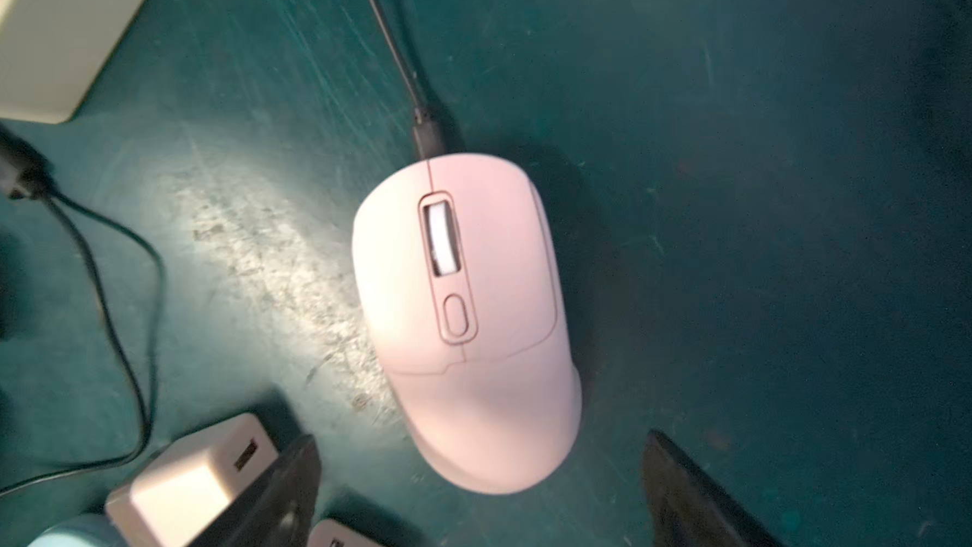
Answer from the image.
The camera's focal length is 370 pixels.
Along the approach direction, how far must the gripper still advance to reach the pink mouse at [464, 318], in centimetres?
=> 1.8cm
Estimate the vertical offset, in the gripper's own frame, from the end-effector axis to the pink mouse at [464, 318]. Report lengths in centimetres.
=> up 3.0cm
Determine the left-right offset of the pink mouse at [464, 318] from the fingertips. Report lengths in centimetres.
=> left 0.7cm
